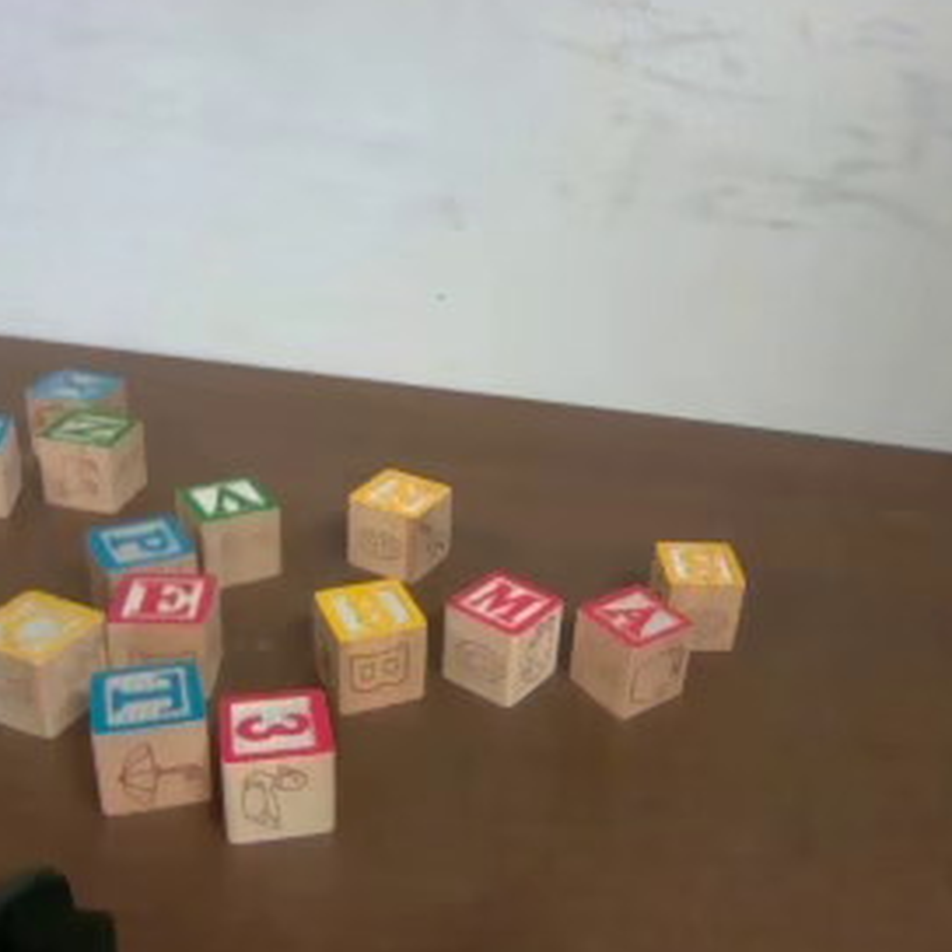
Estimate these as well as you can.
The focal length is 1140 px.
Operator: Estimate the true distance between the cube at x=281, y=754 and the yellow block at x=365, y=610. (in inches) Round it.
Robot: 3
Operator: Which is the more distant of the yellow block at x=365, y=610 and the cube at x=281, y=754?
Robot: yellow block
